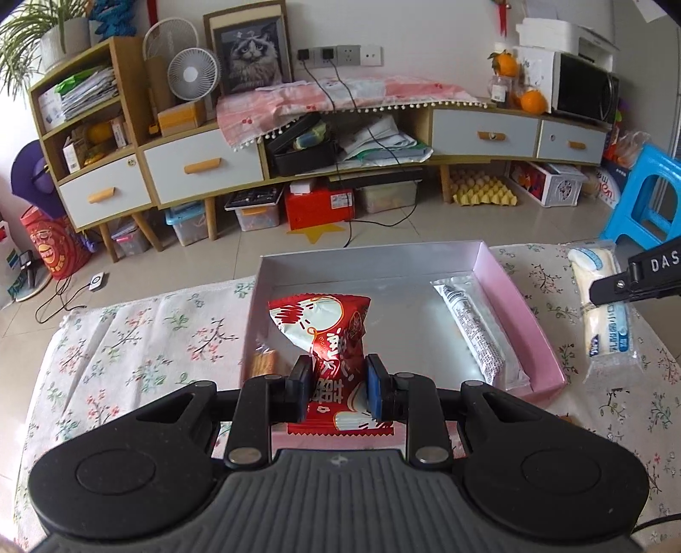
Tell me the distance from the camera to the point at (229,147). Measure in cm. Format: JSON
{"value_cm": 83.0}
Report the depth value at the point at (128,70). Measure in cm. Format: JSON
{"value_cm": 62.5}
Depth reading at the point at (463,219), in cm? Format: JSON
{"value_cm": 104.0}
